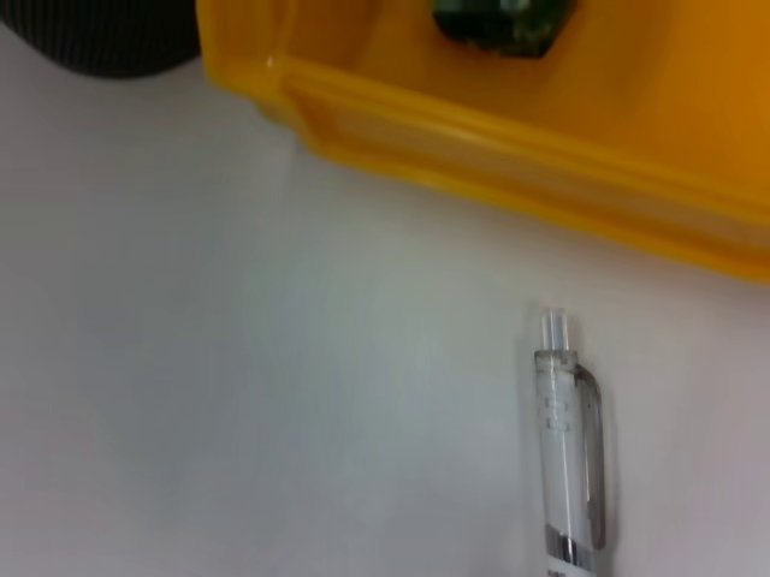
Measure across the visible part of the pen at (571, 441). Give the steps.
Physical size ≈ 1.6 cm
Endpoints: (540, 444), (602, 440)
Apparent size = √((602 − 540)² + (444 − 440)²) = 62 px
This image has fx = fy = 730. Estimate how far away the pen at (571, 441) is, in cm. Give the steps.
Depth = focal length × physical size ÷ apparent size = 730 × 1.6 ÷ 62 = 18.8 cm
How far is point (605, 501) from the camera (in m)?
0.19
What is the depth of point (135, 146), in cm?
20.8
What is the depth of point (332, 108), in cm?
14.6
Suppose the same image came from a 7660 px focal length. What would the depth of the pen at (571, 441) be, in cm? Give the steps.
Depth = focal length × physical size ÷ apparent size = 7660 × 1.6 ÷ 62 = 197.7 cm
